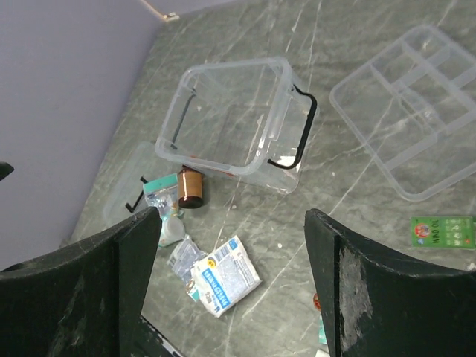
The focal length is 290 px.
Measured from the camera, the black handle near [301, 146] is 15.0 inches away.
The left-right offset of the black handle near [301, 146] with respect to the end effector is 3.1 inches to the right.
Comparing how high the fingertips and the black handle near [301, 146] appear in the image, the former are lower.
